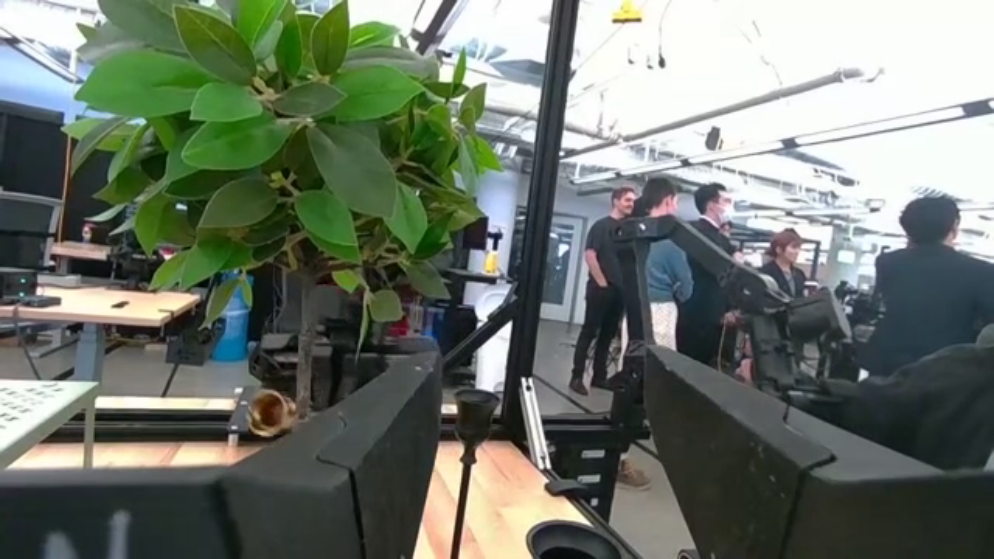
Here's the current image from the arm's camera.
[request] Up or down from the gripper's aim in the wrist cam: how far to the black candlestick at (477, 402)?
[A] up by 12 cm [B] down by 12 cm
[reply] [B] down by 12 cm
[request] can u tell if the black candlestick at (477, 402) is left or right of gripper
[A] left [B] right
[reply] [A] left
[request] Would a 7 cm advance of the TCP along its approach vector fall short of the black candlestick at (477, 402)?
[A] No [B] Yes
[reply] [B] Yes
